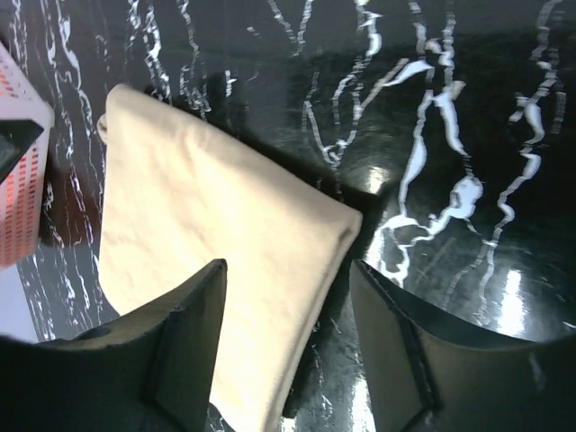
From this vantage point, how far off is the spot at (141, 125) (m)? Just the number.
0.261
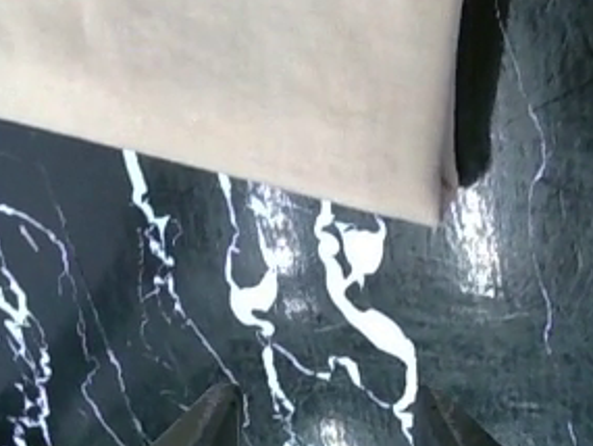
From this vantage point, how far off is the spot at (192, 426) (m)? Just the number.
0.120
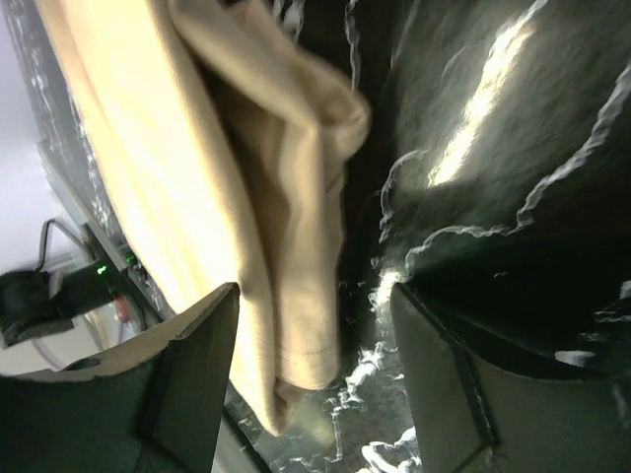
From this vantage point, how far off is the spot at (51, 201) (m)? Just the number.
0.754
